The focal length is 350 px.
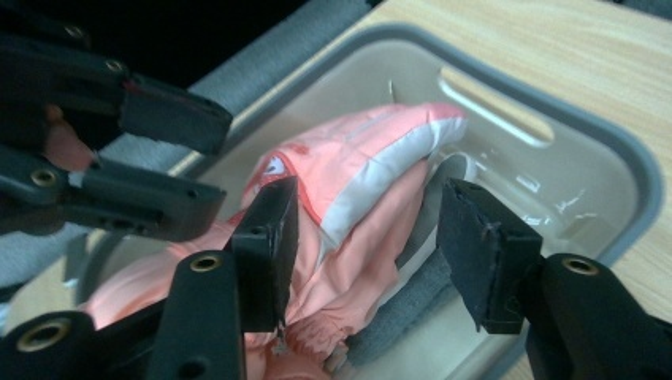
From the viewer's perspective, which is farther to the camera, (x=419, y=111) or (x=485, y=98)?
(x=485, y=98)

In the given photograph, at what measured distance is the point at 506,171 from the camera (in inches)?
9.36

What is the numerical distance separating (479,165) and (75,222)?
0.243m

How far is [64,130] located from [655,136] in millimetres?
342

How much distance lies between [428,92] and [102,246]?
0.782 feet

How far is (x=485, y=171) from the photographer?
0.252 metres

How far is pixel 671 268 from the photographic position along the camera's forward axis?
199 millimetres

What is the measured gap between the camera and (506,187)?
242 mm

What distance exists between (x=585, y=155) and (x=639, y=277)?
0.297 feet

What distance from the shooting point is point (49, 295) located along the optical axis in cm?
31.3

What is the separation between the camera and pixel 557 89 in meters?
0.272

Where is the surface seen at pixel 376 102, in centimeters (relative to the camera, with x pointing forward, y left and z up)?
(28.0, -3.4, 7.2)

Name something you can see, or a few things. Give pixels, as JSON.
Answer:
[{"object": "clear tub", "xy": [571, 182]}]

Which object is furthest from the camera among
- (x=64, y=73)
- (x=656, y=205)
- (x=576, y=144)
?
(x=576, y=144)

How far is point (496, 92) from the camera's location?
19.2 centimetres

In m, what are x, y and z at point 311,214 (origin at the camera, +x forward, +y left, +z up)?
(0.147, 0.010, -0.010)

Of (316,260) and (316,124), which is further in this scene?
(316,124)

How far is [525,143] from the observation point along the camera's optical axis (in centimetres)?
20.5
